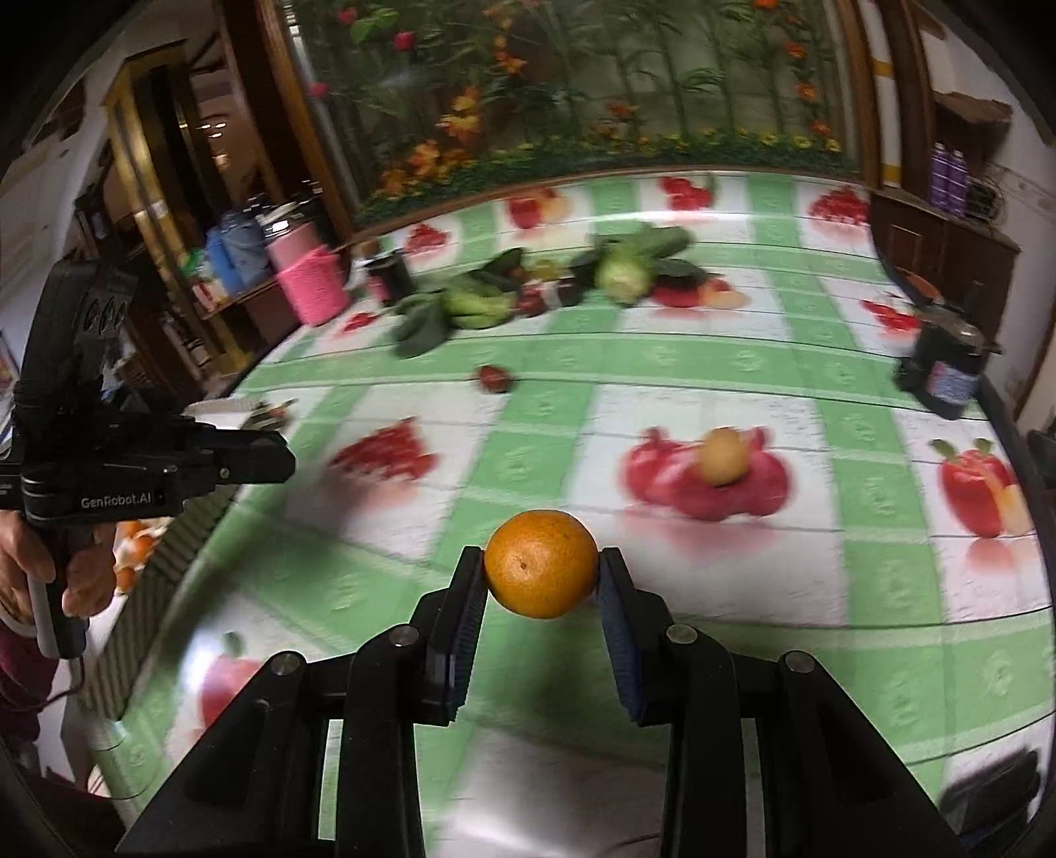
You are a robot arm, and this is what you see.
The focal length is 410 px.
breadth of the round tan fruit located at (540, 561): 3.1 cm.
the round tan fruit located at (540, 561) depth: 10.4 cm.
